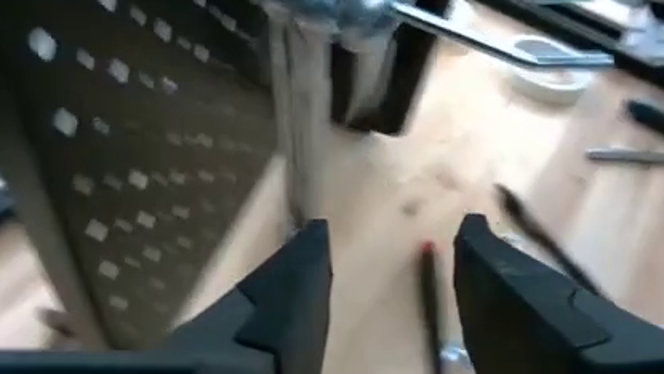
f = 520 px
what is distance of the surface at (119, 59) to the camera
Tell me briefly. The surface at (119, 59) is at a depth of 6in.
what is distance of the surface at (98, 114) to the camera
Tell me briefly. The surface at (98, 114) is at a depth of 6in.
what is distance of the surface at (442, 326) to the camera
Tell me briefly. The surface at (442, 326) is at a depth of 14in.
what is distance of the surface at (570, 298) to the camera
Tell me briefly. The surface at (570, 298) is at a depth of 3in.
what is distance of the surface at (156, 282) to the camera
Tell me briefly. The surface at (156, 282) is at a depth of 10in.
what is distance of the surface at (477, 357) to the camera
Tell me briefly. The surface at (477, 357) is at a depth of 4in.
